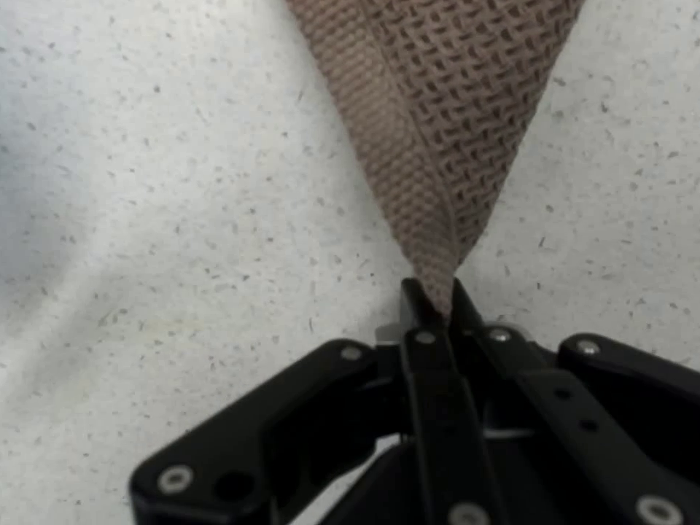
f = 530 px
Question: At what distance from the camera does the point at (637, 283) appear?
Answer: 17.7 cm.

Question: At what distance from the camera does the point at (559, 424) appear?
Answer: 8.8 cm.

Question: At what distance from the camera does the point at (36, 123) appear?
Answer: 17.2 cm.

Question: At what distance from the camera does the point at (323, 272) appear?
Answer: 18.3 cm.

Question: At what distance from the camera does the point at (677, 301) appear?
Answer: 17.8 cm.

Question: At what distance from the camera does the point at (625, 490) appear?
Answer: 7.4 cm.

